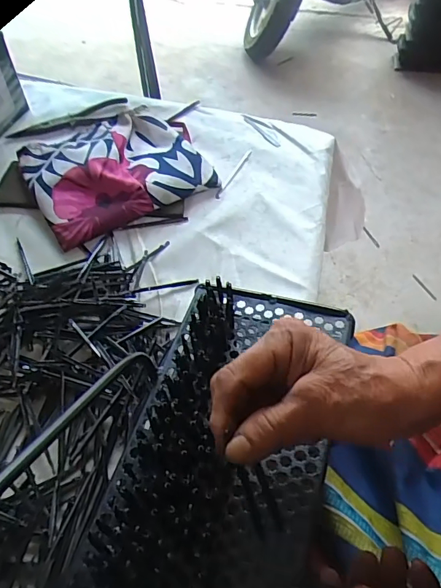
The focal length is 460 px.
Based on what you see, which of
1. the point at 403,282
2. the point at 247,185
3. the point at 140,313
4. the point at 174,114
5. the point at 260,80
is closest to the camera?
the point at 140,313

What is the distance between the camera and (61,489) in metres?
0.395

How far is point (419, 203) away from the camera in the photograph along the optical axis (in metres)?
1.445

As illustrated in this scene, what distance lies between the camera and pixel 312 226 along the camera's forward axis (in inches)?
23.37

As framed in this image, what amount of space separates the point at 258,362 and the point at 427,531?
0.222 metres

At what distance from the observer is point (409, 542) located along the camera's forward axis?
1.145 feet

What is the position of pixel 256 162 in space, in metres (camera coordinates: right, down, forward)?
(0.053, -0.193, 0.681)

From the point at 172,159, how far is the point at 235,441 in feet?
1.588

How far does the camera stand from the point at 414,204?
4.728 feet

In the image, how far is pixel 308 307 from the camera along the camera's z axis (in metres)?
0.412

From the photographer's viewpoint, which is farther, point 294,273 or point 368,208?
point 368,208

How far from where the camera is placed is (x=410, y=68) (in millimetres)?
2091

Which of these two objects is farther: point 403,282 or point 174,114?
point 403,282

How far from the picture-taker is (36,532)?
373 millimetres

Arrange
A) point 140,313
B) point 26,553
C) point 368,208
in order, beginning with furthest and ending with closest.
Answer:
1. point 368,208
2. point 140,313
3. point 26,553

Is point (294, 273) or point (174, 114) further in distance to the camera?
point (174, 114)

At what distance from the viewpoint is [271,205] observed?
0.620 metres

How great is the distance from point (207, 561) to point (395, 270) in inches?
44.85

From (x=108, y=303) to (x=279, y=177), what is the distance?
1.013 ft

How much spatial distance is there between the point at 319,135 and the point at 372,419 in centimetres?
58.3

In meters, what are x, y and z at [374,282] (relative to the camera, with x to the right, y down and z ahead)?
(0.418, -0.031, 1.259)

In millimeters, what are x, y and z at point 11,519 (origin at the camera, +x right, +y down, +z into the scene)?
(-166, 179, 368)

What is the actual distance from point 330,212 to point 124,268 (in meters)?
0.418
